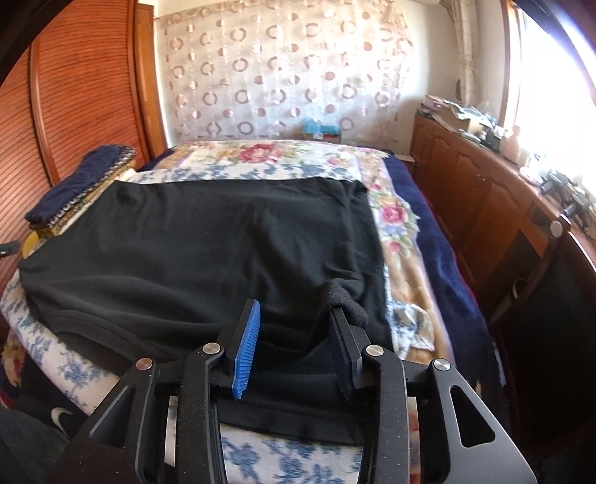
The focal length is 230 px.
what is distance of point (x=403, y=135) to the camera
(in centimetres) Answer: roughly 178 cm
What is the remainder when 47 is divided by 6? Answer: The remainder is 5.
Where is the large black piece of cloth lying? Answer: on the bed
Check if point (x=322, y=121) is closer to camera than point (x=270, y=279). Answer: no
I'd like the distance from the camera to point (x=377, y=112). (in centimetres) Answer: roughly 168 cm
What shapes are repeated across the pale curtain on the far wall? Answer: Circles
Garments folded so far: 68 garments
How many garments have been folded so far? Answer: So far, 68 garments have been folded.
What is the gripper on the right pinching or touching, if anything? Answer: the black cloth
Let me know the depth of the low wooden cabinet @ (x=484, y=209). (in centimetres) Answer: roughly 89 cm
